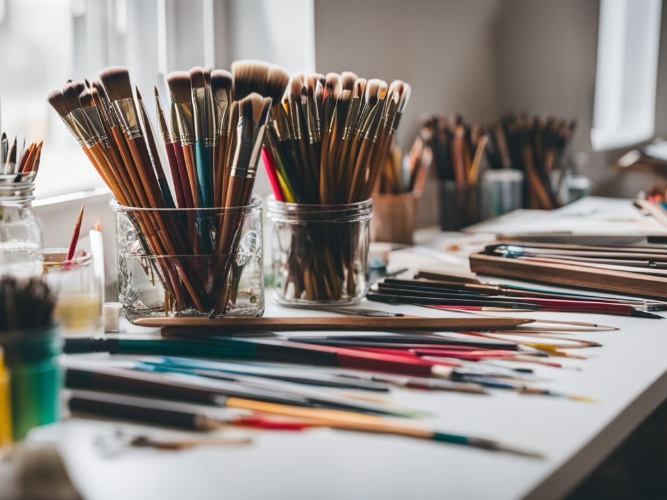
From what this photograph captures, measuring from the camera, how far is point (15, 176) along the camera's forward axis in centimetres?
83

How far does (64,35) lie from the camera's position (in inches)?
50.3

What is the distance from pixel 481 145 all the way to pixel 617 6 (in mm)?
1604

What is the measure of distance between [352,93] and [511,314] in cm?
35

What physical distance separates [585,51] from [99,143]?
2.03 m

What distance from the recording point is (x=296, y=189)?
3.52 feet

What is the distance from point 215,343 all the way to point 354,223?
31 centimetres

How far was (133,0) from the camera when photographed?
1.38 m

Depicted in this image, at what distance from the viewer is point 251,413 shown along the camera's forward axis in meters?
0.68

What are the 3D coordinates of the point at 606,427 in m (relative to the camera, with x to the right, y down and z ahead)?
(0.22, 0.15, 0.67)

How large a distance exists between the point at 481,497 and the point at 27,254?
0.57 m

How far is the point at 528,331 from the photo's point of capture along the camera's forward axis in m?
0.94

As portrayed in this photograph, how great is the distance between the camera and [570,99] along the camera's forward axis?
2.52 metres

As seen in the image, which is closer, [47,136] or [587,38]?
[47,136]

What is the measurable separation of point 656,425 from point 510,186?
584 millimetres

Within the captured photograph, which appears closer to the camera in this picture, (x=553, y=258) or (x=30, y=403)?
(x=30, y=403)

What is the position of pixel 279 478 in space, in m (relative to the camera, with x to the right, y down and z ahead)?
(-0.04, 0.16, 0.57)

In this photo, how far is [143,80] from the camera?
1412 mm

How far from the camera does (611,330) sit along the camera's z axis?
948 mm

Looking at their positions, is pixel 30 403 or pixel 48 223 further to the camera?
pixel 48 223

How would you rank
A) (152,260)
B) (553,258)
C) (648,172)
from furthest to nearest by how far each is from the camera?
(648,172) → (553,258) → (152,260)

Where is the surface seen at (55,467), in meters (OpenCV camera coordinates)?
(-0.20, 0.16, 0.58)

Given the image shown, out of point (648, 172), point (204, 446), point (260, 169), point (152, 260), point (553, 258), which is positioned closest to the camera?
point (204, 446)
